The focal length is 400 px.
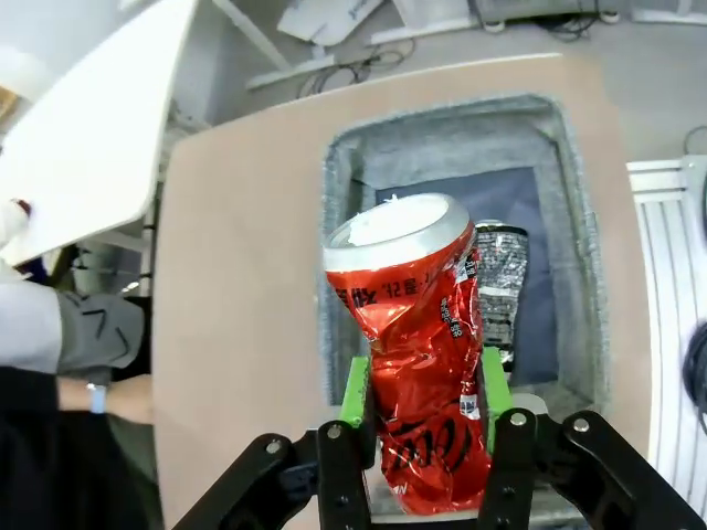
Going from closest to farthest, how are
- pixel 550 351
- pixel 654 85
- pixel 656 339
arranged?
pixel 550 351 → pixel 656 339 → pixel 654 85

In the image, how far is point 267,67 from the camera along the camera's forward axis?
1.656m

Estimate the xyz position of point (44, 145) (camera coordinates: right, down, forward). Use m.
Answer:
(-0.850, -0.346, 0.825)

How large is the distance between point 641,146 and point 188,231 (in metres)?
1.224

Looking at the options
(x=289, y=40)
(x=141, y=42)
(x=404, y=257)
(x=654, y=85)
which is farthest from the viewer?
(x=289, y=40)

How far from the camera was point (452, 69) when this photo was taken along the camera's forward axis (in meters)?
0.412

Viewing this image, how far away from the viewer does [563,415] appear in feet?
0.955

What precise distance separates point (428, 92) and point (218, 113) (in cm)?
159.6

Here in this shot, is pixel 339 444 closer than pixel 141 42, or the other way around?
pixel 339 444

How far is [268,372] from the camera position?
0.430 metres

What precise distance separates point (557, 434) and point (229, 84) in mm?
2011

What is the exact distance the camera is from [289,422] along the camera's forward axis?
0.410 metres

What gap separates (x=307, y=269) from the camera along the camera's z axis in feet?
1.423

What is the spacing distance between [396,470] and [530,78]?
0.412m

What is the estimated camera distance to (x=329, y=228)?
346mm

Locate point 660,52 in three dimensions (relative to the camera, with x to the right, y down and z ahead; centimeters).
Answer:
(106.1, -76.1, 94.3)

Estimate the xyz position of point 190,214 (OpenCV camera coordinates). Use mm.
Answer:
(-227, -78, 519)

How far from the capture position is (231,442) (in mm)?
432

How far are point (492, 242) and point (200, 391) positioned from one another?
381 mm

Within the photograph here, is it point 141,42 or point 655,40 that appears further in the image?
point 655,40

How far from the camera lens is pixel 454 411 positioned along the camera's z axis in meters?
0.134

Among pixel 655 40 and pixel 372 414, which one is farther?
pixel 655 40

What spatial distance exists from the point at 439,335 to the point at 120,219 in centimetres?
63.3
